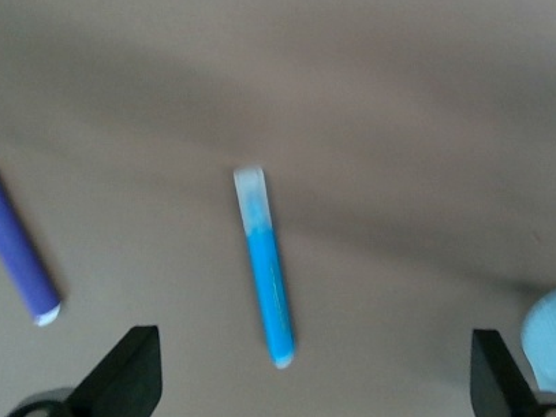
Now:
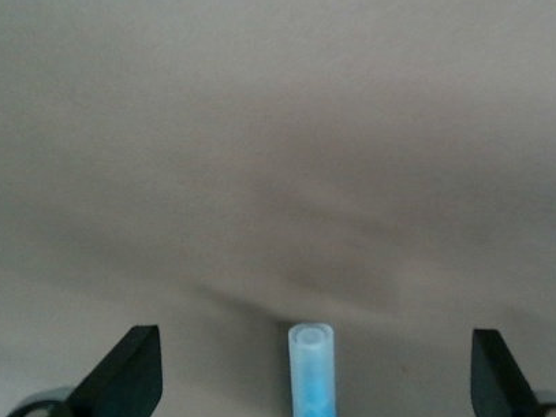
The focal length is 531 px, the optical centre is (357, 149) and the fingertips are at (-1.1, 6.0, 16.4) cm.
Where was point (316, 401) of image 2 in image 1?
[256, 215]
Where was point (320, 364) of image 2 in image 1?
[257, 193]
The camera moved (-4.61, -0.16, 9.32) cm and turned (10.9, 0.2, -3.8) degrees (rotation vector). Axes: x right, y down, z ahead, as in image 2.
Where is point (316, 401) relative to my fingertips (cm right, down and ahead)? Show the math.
Match in image 1: (256, 215)
Lens distortion: small
With the camera's turn undone = (256, 215) rotated by (-10.9, -0.2, 3.8) degrees = (242, 314)
Shift in y = 314 - 401 = -87 px
Pixels from centre = 314 - 149 = 165 px
Depth = (focal length × move down - pixels from centre × move ahead) / shift = (531 × (-0.16) - 165 × 9.32) / (-87) = (-84.96 - 1537.8) / (-87) = -1622.76 / (-87) = 18.7 cm
Right of the camera = (x - centre x) × depth / focal length = (316 - 357) × 18.7 / 531 = -1.4 cm
Down from the camera = (y - centre y) × depth / focal length = (401 - 149) × 18.7 / 531 = 8.9 cm
Offset = (right, down, depth) - fingertips = (-1.4, 8.9, 18.7) - (-1.1, 6.0, 16.4) = (-0.3, 2.9, 2.3) cm
Is that point where the fingertips would close? no
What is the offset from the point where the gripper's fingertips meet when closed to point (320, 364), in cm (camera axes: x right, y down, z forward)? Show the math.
Match in image 1: (257, 193)
Lens distortion: small
With the camera's turn undone = (257, 193) rotated by (-10.9, -0.2, 3.8) degrees = (245, 290)
Shift in x = 245 - 320 = -75 px
Pixels from centre = 245 - 357 = -112 px
Depth = (focal length × move right - pixels from centre × move ahead) / shift = (531 × (-4.61) - (-112) × 9.32) / (-75) = (-2447.91 - (-1043.84)) / (-75) = -1404.07 / (-75) = 18.7 cm
Right of the camera = (x - centre x) × depth / focal length = (320 - 357) × 18.7 / 531 = -1.3 cm
Down from the camera = (y - centre y) × depth / focal length = (364 - 149) × 18.7 / 531 = 7.6 cm
Offset = (right, down, depth) - fingertips = (-1.3, 7.6, 18.7) - (-1.1, 6.0, 16.4) = (-0.2, 1.6, 2.3) cm
Is that point where the fingertips would close? no
